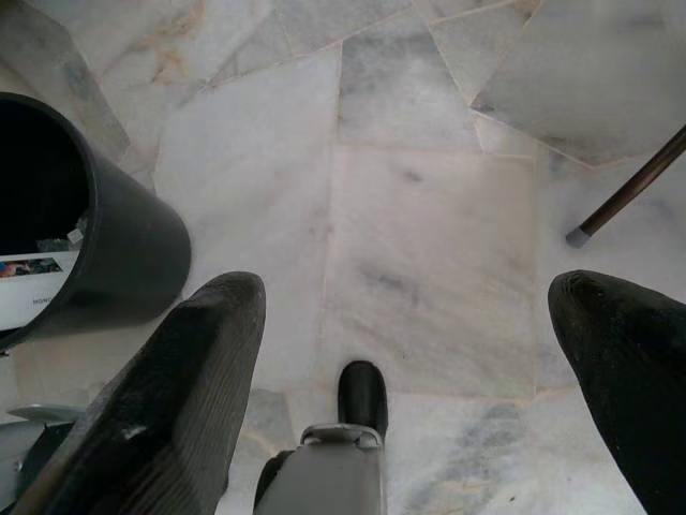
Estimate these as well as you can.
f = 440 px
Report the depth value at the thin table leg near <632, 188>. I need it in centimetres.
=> 52.5 cm
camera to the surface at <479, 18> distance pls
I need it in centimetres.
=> 68.7 cm
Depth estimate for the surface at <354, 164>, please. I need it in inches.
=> 27.0 in
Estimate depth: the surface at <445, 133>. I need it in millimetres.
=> 670 mm
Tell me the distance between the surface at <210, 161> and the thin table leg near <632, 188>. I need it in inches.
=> 24.2 in
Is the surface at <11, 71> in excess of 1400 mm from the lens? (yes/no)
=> no
